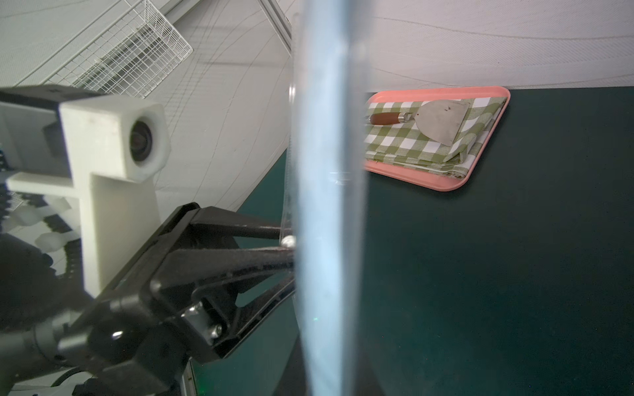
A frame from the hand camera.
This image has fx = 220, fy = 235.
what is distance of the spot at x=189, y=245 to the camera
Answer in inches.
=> 5 inches.
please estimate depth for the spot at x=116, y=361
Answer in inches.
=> 4 inches.
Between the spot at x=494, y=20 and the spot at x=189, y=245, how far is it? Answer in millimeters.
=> 532 millimeters.
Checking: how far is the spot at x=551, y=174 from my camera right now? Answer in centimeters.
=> 30 centimeters.
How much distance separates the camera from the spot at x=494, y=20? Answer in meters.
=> 0.37 meters.
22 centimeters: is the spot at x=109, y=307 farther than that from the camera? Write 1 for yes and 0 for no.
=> 0
